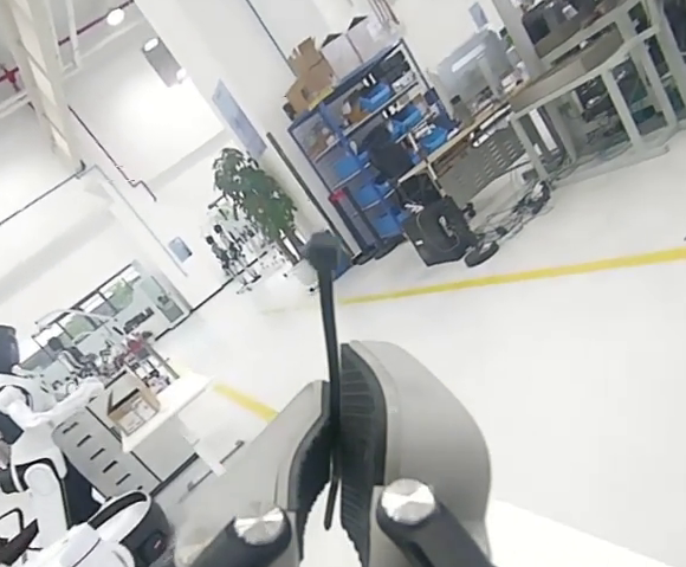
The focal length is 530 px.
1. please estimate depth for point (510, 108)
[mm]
4129 millimeters.
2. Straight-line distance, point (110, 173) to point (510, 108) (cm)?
504.6 centimeters.
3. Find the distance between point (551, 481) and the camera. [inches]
62.2 inches.
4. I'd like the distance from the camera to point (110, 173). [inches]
274.4 inches.
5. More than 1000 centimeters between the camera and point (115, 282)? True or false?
False.
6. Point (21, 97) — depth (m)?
6.934 meters.
